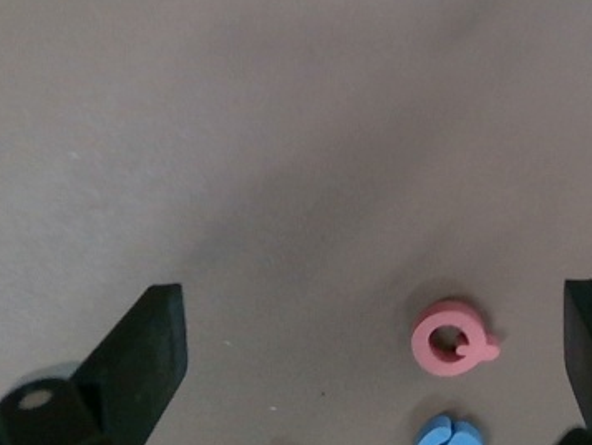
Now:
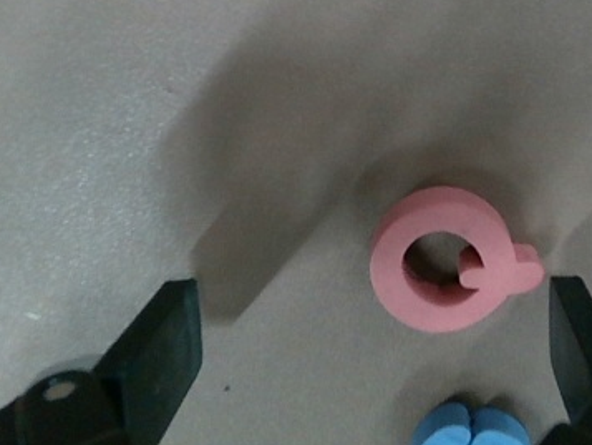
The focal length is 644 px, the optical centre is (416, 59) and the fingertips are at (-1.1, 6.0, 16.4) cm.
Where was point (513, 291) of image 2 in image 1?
[483, 359]
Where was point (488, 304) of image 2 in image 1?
[469, 364]
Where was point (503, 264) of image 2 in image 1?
[479, 344]
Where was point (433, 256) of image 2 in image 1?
[443, 336]
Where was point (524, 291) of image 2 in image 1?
[489, 359]
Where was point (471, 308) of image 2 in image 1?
[460, 365]
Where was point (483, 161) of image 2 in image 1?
[474, 291]
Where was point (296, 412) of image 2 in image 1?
[356, 412]
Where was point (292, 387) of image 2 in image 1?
[357, 398]
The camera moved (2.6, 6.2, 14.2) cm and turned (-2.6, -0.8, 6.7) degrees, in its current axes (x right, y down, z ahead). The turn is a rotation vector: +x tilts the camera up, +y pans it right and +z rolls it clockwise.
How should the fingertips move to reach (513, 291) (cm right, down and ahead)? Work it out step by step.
Match in image 1: (483, 359)
Lens distortion: small
Corrected for the turn = (483, 359) rotated by (2.6, 0.8, -6.7) degrees = (523, 315)
Disparity in y = 315 - 291 = 24 px
Pixels from centre = 315 - 59 = 256 px
Depth = (focal length · move down - pixels from centre · move ahead) / disparity = (644 · 6.2 - 256 · 14.2) / 24 = (3992.8 - 3635.2) / 24 = 357.6 / 24 = 14.9 cm
Right of the camera = (x - centre x) · depth / focal length = (513 - 416) · 14.9 / 644 = 2.2 cm
Down from the camera = (y - centre y) · depth / focal length = (291 - 59) · 14.9 / 644 = 5.4 cm
Offset = (right, down, depth) - fingertips = (2.2, 5.4, 14.9) - (-1.1, 6.0, 16.4) = (3.3, -0.6, -1.5) cm
Between the fingers? maybe
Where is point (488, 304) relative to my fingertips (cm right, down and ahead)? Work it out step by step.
Match in image 1: (469, 364)
Lens distortion: small
Corrected for the turn = (469, 364) rotated by (2.6, 0.8, -6.7) degrees = (510, 321)
Disparity in x = 510 - 488 = 22 px
Pixels from centre = 510 - 416 = 94 px
Depth = (focal length · move right - pixels from centre · move ahead) / disparity = (644 · 2.6 - 94 · 14.2) / 22 = (1674.4 - 1334.8) / 22 = 339.6 / 22 = 15.4 cm
Right of the camera = (x - centre x) · depth / focal length = (488 - 416) · 15.4 / 644 = 1.7 cm
Down from the camera = (y - centre y) · depth / focal length = (304 - 59) · 15.4 / 644 = 5.9 cm
Offset = (right, down, depth) - fingertips = (1.7, 5.9, 15.4) - (-1.1, 6.0, 16.4) = (2.8, -0.1, -1.0) cm
Between the fingers? maybe
